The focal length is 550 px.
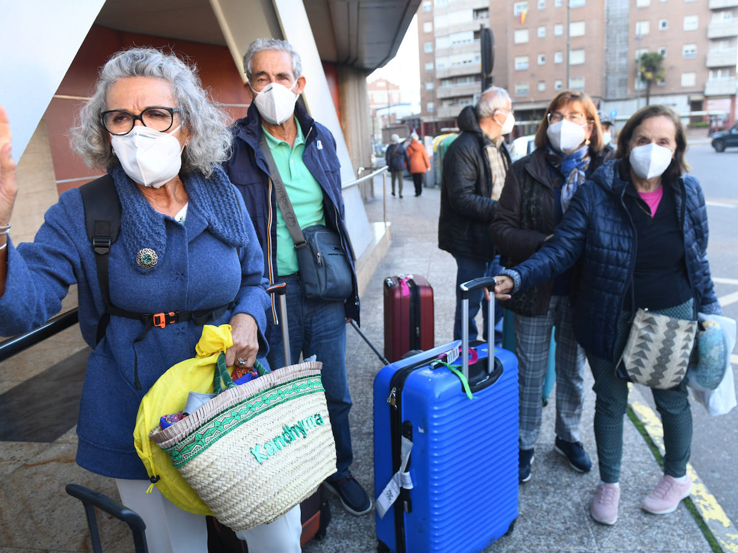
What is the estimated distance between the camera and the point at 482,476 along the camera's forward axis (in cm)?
224

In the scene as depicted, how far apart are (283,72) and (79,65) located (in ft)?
20.4

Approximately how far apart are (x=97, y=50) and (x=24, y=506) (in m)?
6.75

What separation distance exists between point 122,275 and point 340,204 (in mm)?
1304

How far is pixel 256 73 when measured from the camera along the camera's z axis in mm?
2547

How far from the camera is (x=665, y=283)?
2516 mm

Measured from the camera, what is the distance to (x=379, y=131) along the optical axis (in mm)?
47795

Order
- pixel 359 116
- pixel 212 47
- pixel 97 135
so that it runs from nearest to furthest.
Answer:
pixel 97 135
pixel 212 47
pixel 359 116

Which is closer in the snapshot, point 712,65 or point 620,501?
point 620,501

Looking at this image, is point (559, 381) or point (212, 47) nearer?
point (559, 381)

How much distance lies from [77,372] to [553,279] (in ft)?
12.8

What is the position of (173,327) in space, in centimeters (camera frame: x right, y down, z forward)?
(-59, 15, 167)

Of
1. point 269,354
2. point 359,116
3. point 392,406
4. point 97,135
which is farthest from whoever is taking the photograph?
point 359,116

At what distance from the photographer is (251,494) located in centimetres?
144

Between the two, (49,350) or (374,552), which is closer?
(374,552)

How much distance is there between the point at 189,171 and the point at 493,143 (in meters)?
2.61

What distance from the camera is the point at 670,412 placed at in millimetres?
2658

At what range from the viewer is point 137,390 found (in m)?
1.63

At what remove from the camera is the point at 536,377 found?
3038mm

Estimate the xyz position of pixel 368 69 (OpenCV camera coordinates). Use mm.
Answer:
(-22, -6884, 18392)

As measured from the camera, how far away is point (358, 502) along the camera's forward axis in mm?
2693

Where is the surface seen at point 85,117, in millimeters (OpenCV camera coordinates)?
(-863, -483, 1677)

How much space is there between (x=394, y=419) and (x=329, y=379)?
2.08 feet
